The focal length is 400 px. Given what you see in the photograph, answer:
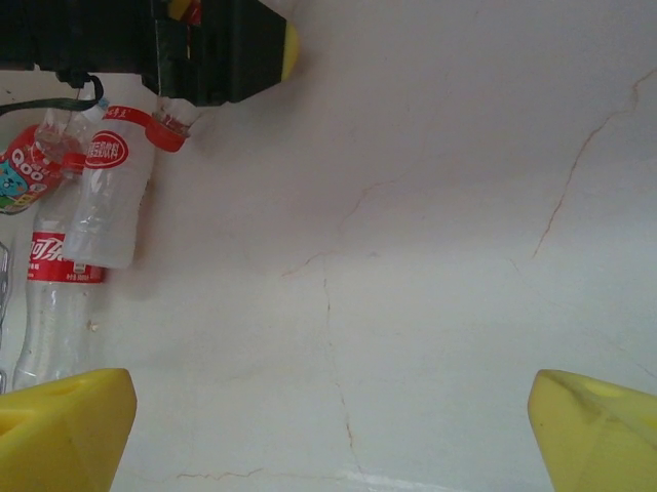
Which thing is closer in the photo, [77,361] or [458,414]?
[458,414]

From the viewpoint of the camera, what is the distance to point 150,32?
8.79 inches

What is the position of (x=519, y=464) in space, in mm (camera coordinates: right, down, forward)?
(90, 102, 187)

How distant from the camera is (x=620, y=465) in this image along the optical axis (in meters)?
0.066

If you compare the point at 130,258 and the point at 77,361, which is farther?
the point at 77,361

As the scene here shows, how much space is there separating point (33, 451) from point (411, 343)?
18.5 centimetres

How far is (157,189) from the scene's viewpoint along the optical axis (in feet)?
1.240

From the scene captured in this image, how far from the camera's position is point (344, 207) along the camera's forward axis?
10.15 inches

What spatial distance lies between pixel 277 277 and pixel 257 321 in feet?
0.119

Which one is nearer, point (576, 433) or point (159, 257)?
point (576, 433)

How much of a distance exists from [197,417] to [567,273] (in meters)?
0.275

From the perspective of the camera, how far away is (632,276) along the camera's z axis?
0.561 ft

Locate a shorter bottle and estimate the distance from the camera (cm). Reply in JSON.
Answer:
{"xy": [103, 220], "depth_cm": 33.4}

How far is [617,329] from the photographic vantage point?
6.78 inches

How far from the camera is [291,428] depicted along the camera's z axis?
26.2 centimetres

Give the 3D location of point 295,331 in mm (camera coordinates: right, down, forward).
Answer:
(-21, 57, 269)

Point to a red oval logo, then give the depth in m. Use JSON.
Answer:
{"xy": [107, 150], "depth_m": 0.343}

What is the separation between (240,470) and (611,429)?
272 mm

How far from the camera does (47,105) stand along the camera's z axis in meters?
0.430

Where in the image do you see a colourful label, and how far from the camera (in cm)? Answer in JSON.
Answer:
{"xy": [21, 174], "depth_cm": 43.9}

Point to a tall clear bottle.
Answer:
(46, 328)
